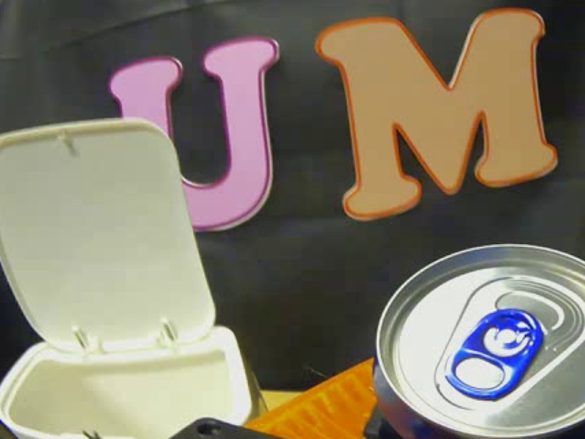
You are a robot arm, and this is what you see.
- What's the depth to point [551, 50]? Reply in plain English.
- About 48.2 centimetres.
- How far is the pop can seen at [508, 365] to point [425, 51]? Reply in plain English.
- Somewhere around 55.4 centimetres.
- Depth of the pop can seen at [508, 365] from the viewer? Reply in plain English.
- 8.1 centimetres from the camera.
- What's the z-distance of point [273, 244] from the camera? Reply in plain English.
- Around 65.0 centimetres.
